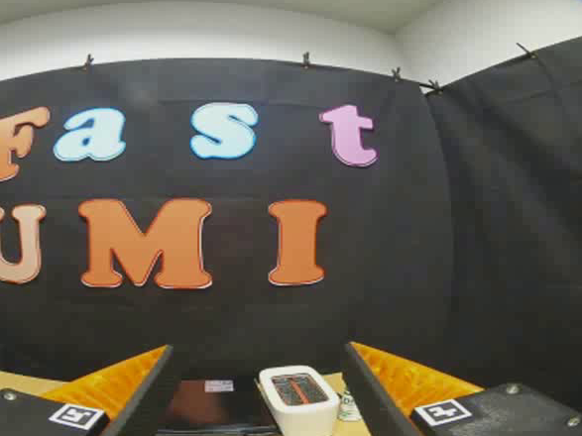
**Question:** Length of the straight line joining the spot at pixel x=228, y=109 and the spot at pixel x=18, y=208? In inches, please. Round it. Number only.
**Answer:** 32

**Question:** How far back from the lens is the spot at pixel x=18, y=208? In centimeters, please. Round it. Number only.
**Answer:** 80

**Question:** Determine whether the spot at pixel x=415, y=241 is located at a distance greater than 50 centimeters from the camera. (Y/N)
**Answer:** Y.

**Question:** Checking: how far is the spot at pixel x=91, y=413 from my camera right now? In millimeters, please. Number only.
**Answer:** 65

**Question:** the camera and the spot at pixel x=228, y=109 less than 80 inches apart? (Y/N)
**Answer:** Y.

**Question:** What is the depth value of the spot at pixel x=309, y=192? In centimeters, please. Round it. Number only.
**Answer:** 103

